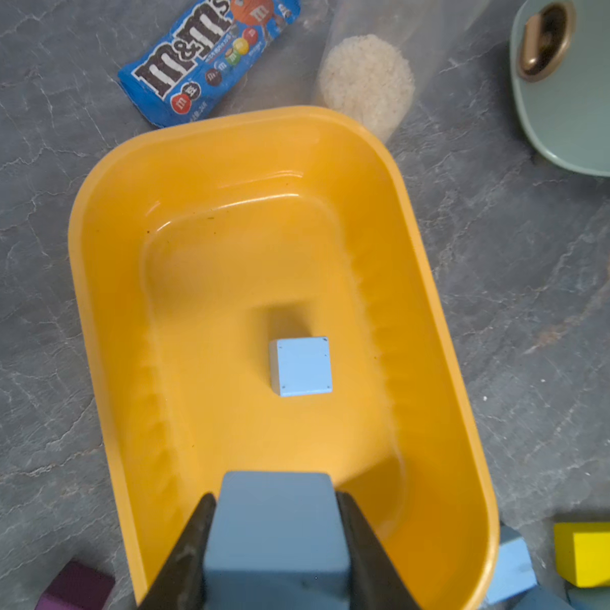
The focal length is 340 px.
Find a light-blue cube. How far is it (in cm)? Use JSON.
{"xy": [300, 357], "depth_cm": 18.9}
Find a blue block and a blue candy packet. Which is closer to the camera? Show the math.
Blue block: pixel (276, 557), depth ≈ 7.0 cm
Blue candy packet: pixel (202, 58), depth ≈ 22.9 cm
Compare the depths: 7.0 < 22.9
Closer: blue block
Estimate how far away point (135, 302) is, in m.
0.202
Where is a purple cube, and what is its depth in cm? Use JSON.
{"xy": [80, 589], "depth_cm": 17.7}
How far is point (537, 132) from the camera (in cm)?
23.7
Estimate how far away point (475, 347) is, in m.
0.239
